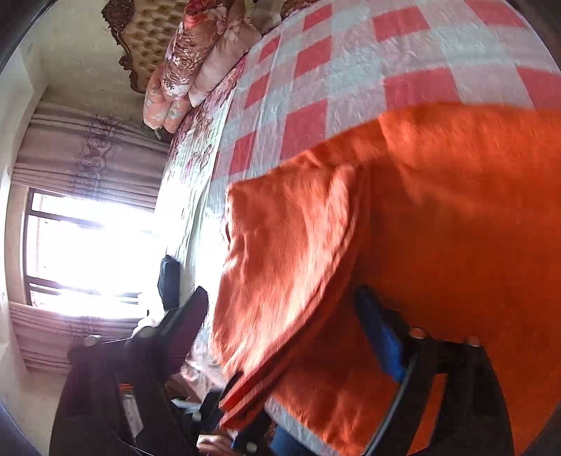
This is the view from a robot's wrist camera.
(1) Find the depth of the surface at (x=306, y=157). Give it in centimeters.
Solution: 14.6 centimeters
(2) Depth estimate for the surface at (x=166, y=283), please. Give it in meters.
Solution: 0.804 meters
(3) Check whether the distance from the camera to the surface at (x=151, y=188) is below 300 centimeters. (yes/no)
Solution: Yes
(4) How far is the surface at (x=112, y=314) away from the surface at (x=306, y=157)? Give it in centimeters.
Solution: 256.8 centimeters
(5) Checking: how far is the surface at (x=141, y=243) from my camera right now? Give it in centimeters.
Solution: 218.3 centimeters
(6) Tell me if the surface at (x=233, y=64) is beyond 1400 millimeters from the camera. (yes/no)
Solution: No
